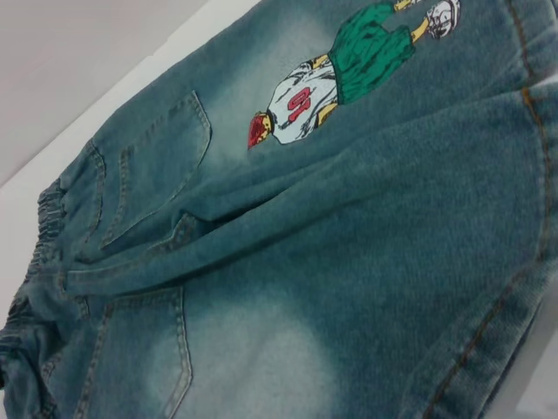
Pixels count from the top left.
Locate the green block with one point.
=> The camera can't see the green block from here.
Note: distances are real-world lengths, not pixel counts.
Find the distance between the spot at [247, 147] and the spot at [314, 342]. Reply in plain English.
=> 0.157 meters
